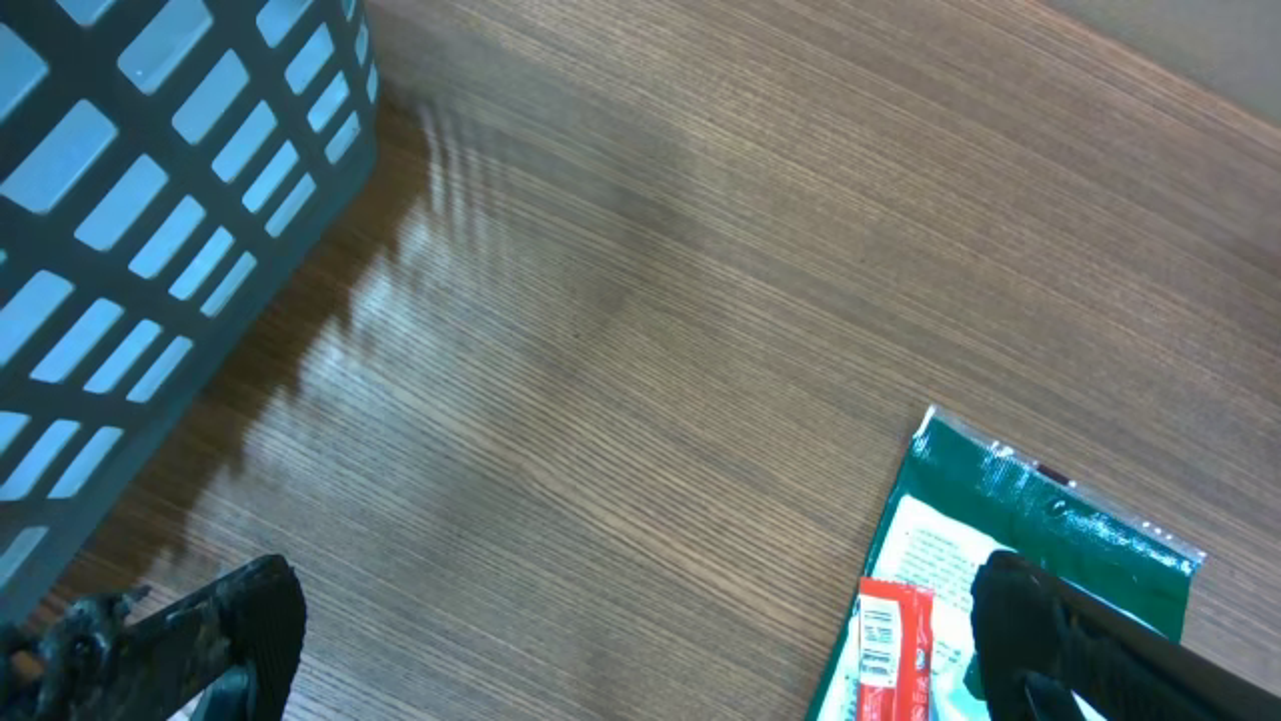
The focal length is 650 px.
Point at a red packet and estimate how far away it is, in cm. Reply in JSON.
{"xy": [895, 603], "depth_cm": 27.7}
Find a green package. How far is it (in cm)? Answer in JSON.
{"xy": [981, 501], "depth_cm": 29.3}
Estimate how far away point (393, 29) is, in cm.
33.2
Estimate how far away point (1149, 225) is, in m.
0.346
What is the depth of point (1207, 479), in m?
0.311
